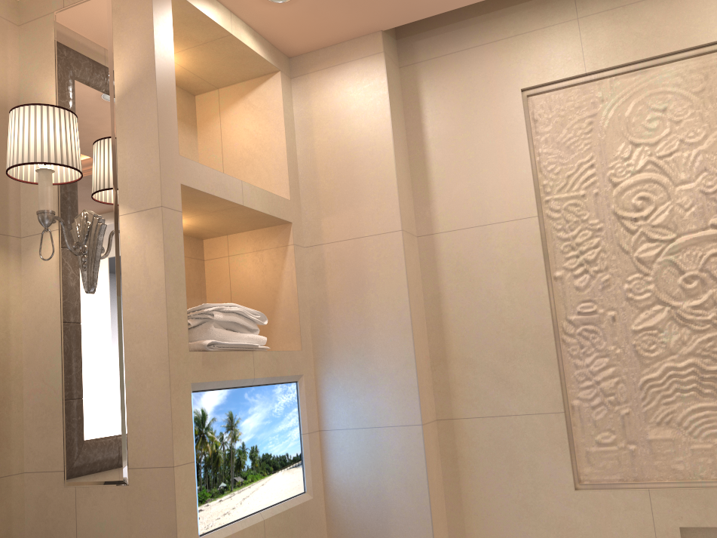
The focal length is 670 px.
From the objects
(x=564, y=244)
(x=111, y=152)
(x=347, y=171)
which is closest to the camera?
(x=111, y=152)

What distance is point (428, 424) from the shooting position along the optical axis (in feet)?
7.20

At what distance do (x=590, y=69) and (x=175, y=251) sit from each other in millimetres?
1458

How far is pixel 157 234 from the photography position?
5.53 feet

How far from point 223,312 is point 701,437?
1.45 m

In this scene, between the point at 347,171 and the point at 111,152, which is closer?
the point at 111,152

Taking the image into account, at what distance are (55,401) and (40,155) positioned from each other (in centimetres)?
64

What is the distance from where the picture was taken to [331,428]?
227 cm

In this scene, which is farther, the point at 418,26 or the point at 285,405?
the point at 418,26

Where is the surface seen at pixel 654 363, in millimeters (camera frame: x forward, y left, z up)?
(2052, -911, -290)

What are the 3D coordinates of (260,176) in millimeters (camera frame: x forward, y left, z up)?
(2399, 351, 330)

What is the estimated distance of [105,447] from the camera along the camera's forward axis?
167cm

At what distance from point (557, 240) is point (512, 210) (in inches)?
7.0

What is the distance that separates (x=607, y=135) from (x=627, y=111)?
10 centimetres

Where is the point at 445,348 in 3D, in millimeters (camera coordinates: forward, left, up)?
(2291, -297, -271)

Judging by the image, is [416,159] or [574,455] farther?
[416,159]

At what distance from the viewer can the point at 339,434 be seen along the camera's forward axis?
2.25m

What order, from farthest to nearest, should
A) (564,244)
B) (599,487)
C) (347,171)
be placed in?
(347,171), (564,244), (599,487)

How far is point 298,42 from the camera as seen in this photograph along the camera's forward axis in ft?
7.83

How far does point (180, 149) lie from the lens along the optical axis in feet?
7.95

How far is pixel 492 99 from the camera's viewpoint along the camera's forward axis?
91.3 inches

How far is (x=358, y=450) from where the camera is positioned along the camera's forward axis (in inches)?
87.4

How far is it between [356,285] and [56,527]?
3.71 ft
